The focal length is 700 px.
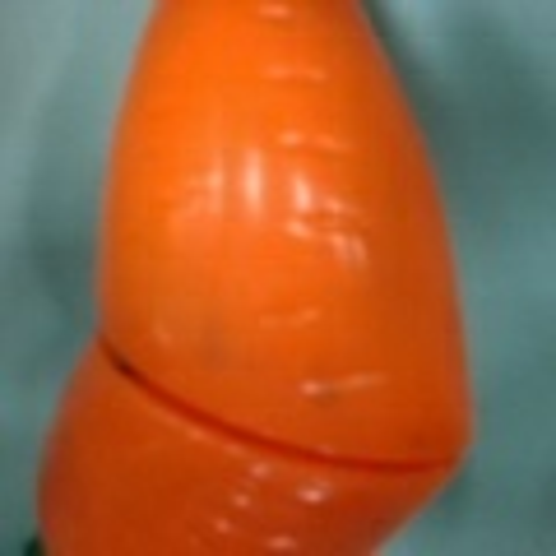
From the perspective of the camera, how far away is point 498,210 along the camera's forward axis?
8.7cm

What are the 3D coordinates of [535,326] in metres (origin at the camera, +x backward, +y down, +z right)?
(-0.091, 0.003, 0.030)

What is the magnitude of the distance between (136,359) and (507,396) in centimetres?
5.5

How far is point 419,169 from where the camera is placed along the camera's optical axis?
0.06 m

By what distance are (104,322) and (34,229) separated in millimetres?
30

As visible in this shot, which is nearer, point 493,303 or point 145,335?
point 145,335

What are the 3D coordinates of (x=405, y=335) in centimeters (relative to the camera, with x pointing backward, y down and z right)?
(-5.6, 0.3, 0.8)

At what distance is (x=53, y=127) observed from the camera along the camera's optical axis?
80mm

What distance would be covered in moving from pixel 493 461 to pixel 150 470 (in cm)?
5.4

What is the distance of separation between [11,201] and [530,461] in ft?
0.24

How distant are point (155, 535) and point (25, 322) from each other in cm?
3.9

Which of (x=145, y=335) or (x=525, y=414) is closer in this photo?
(x=145, y=335)

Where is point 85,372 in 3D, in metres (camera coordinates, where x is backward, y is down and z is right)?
(-0.064, 0.007, -0.019)

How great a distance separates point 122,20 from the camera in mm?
76

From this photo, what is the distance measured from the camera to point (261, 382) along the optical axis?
0.178 ft

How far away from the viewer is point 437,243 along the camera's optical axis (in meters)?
0.06

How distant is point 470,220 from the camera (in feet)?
0.29

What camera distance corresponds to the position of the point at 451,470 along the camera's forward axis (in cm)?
6.2

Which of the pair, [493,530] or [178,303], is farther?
[493,530]

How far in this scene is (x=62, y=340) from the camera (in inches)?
3.49
